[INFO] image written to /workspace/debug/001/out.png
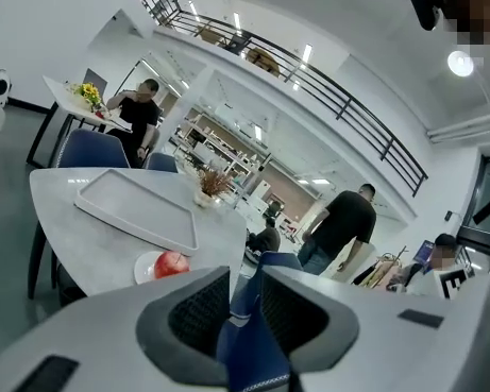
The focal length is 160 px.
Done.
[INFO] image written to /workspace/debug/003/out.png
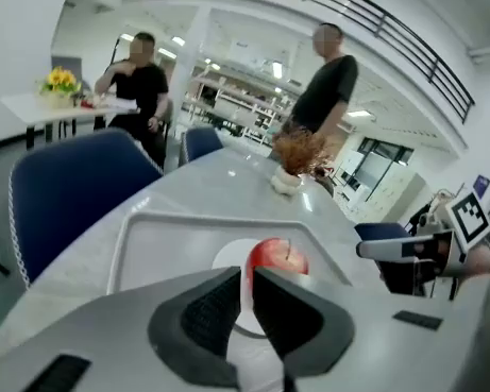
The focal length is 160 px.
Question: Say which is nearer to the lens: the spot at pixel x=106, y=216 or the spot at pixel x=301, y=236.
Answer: spot at pixel x=106, y=216

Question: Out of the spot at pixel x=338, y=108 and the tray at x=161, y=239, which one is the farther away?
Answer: spot at pixel x=338, y=108

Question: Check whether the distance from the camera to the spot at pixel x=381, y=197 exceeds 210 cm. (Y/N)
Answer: Y

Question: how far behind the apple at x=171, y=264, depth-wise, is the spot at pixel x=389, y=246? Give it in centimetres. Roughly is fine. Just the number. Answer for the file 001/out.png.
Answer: 242

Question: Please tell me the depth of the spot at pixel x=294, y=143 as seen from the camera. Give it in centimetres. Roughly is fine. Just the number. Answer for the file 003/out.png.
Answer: 49

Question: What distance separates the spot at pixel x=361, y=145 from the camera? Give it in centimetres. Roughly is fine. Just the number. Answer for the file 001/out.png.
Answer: 251

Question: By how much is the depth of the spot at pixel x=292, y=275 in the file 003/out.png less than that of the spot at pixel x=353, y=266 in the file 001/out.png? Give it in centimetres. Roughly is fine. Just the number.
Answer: 310

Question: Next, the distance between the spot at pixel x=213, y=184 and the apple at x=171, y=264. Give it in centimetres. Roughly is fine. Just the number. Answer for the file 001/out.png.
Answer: 58

